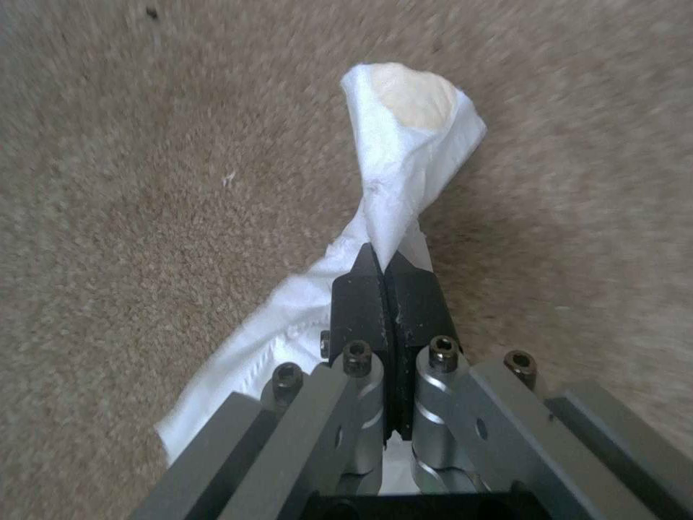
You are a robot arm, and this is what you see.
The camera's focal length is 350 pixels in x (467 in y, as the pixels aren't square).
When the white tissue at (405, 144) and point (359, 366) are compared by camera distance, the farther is the white tissue at (405, 144).
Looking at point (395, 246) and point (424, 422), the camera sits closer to point (424, 422).
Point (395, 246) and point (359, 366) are 4.8 centimetres apart.
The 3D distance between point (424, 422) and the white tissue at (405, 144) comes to 7.0 centimetres.
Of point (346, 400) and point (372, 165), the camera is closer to point (346, 400).
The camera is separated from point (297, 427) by 7.0 centimetres.
